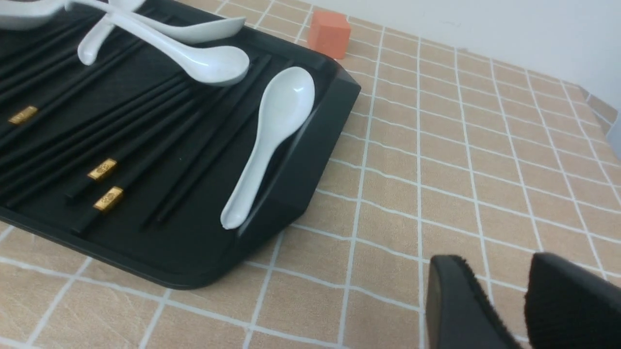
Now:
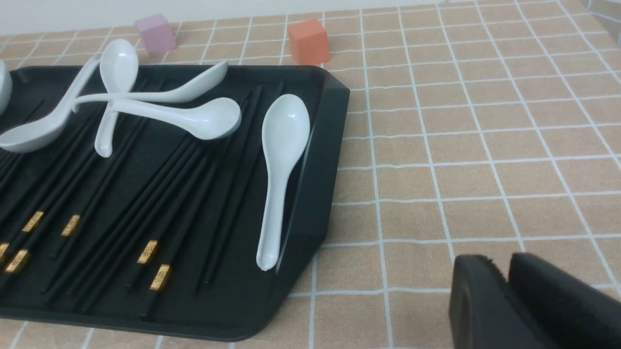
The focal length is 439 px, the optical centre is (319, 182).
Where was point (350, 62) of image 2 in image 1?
[362, 67]
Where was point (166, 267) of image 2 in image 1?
[118, 191]
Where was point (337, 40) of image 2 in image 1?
[354, 45]
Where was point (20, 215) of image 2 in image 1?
out of view
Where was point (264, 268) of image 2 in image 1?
[226, 226]
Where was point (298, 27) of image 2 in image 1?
[323, 15]
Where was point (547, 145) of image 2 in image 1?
[529, 204]
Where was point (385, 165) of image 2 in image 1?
[375, 170]
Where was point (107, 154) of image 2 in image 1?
[88, 62]
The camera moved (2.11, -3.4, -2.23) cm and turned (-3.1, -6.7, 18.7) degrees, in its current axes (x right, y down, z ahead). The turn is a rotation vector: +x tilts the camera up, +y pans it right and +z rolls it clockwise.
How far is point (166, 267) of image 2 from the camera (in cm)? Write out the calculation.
Same point in image 1: (118, 191)
Lens distortion: small
Without the rotation = (118, 191) rotated by (3.1, 6.7, -18.7) degrees = (186, 221)
Shift in y = 221 − 267 = -46 px
Pixels from centre = 221 − 182 = 39 px
Depth = (focal length × move down − pixels from centre × move ahead) ÷ shift = (439 × (-3.4) − 39 × (-2.23)) ÷ (-46) = (-1492.6 − (-86.97)) ÷ (-46) = -1405.63 ÷ (-46) = 30.6 cm
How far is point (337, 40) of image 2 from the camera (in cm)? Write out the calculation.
Same point in image 1: (354, 45)
Lens distortion: small
Without the rotation = (354, 45) rotated by (3.1, 6.7, -18.7) degrees = (355, 5)
Shift in y = 5 − 40 = -35 px
Pixels from centre = 5 − 182 = -177 px
Depth = (focal length × move down − pixels from centre × move ahead) ÷ shift = (439 × (-3.4) − (-177) × (-2.23)) ÷ (-35) = (-1492.6 − 394.71) ÷ (-35) = -1887.31 ÷ (-35) = 53.9 cm
